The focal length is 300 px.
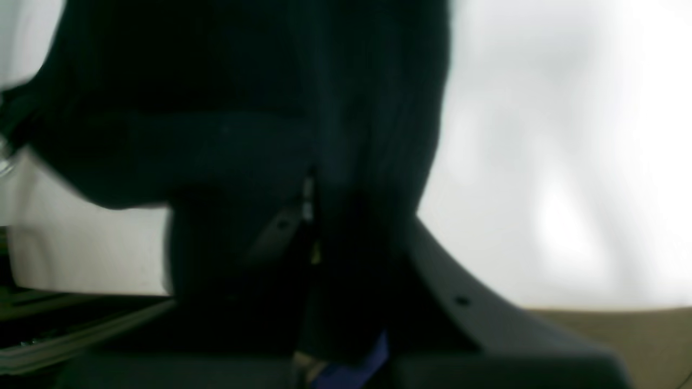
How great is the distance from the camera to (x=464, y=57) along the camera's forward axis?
14.1 centimetres

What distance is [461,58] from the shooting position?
141 mm

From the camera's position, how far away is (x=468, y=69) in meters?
0.141

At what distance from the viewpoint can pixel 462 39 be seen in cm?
14.0

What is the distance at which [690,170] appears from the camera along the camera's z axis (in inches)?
4.18

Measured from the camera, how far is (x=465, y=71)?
0.141 m
